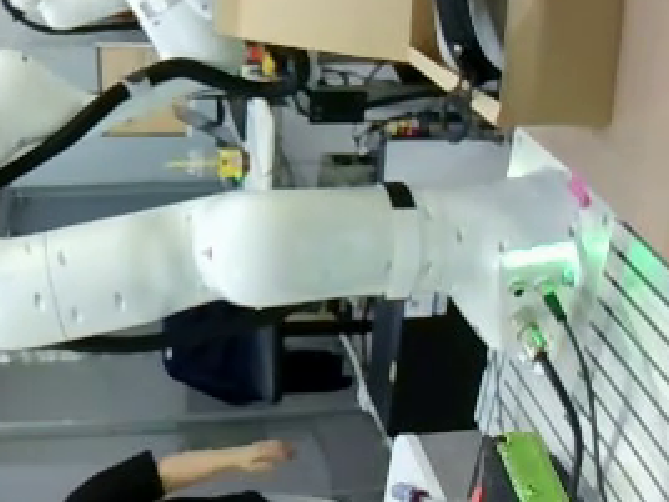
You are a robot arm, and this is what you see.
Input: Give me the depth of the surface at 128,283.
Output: roughly 83.0 centimeters
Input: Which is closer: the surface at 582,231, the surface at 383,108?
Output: the surface at 582,231
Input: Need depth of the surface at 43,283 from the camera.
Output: roughly 81.4 centimeters
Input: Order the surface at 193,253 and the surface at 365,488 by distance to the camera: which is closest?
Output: the surface at 193,253
